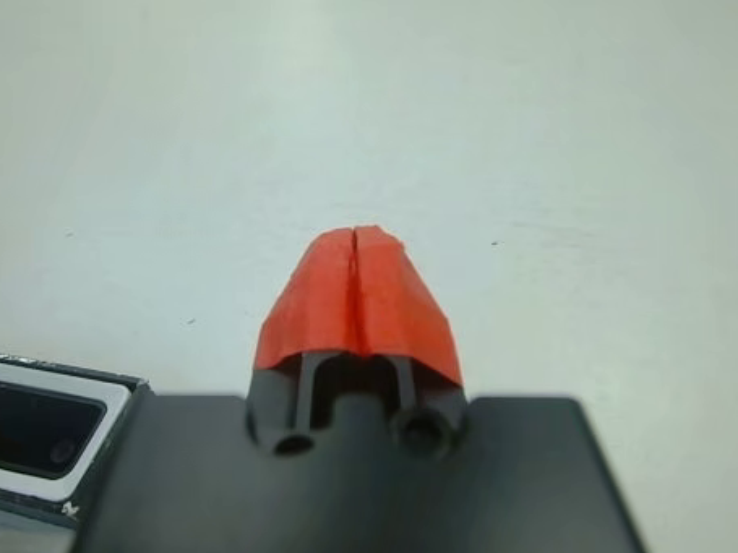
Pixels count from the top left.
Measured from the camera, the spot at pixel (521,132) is 31.5 cm away.
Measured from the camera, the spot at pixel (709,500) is 15.6 cm away.
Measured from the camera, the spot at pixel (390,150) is 30.8 cm away.
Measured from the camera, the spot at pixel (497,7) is 47.4 cm away.
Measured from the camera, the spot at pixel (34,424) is 16.2 cm away.
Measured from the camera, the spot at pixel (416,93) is 36.0 cm away.
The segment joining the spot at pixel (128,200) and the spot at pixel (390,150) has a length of 16.2 cm.
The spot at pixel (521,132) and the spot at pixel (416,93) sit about 8.8 cm from each other.
